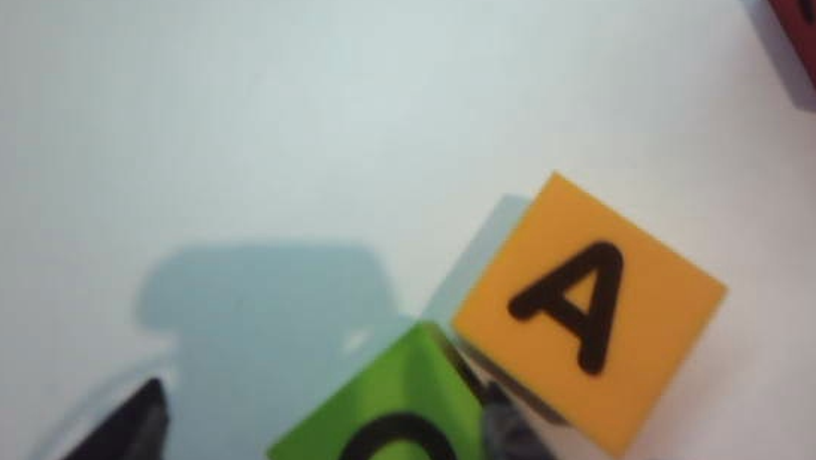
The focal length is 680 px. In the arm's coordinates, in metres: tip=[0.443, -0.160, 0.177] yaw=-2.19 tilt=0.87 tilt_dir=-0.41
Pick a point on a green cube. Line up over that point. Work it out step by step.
Green cube: pixel (390, 438)
Spot straight below the gripper: (423, 394)
Error right in the image ~ -0.008 m
Error up in the image ~ -0.011 m
Image right, in the arm's axes = (cos(yaw), sin(yaw)) = (cos(-2.19), sin(-2.19)) = (-0.580, -0.814)
Image up, in the arm's axes = (-sin(yaw), cos(yaw)) = (0.814, -0.580)
Move = error right * image right + error up * image up = -0.008 * (-0.580, -0.814) + (-0.011) * (0.814, -0.580) = (-0.004, 0.013) m
New position = tip + move = (0.443, -0.160) + (-0.004, 0.013) = (0.439, -0.147) m
Distance to move = sqrt((-0.004)**2 + 0.013**2) = 0.014 m
Lined up already (within 0.02 m)? 0.014 < 0.02, so yes
